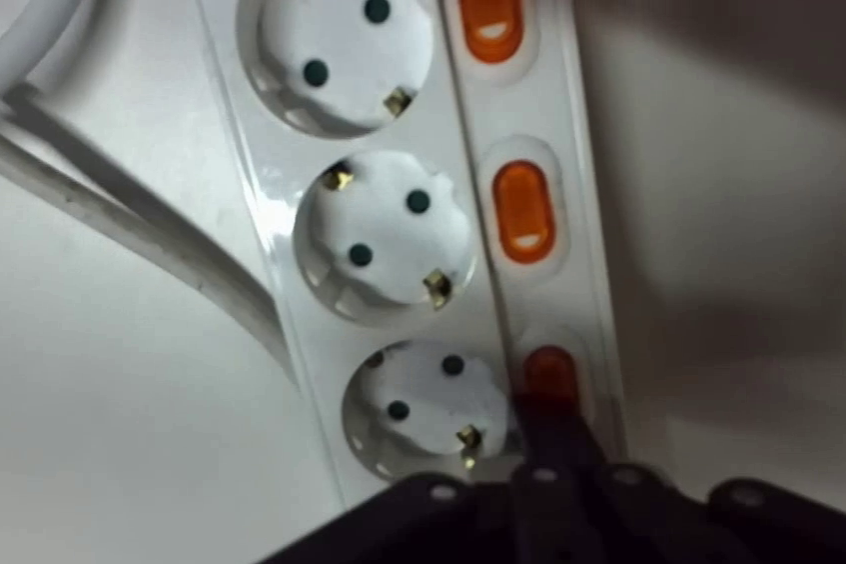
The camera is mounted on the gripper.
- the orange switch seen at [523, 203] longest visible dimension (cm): 2.2
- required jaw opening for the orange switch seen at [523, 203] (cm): 1.1
